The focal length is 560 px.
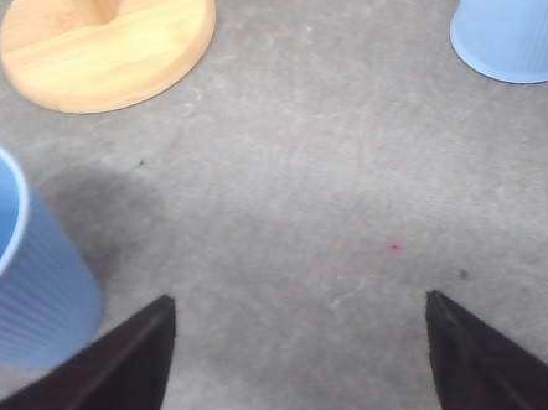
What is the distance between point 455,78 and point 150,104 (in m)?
0.194

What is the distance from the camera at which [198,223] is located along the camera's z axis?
0.318m

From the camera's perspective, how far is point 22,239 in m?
0.204

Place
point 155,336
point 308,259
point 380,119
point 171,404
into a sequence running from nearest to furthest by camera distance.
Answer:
point 155,336 → point 171,404 → point 308,259 → point 380,119

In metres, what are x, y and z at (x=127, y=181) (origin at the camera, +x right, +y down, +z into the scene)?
(-0.087, -0.014, 0.337)

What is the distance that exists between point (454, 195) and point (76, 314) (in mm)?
204

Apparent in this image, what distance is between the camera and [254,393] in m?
0.272

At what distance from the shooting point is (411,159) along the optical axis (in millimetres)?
321

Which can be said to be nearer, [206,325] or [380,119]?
[206,325]

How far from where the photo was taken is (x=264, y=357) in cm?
27.9

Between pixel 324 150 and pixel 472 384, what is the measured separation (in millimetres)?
241

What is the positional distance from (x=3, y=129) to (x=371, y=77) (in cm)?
23.8

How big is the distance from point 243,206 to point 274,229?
2.4 cm

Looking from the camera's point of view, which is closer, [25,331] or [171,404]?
[25,331]

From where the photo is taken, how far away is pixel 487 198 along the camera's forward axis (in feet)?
0.996

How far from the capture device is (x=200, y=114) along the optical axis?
353 millimetres

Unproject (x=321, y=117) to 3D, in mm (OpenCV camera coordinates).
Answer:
(29, -54, 342)

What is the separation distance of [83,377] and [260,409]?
19.2cm

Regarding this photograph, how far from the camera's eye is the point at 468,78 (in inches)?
13.49

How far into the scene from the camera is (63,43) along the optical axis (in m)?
0.376

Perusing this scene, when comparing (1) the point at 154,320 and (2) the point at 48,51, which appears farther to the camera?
(2) the point at 48,51

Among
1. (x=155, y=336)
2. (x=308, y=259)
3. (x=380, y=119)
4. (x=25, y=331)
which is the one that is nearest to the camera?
(x=155, y=336)

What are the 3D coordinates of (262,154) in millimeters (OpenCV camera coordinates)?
(-7, -30, 334)
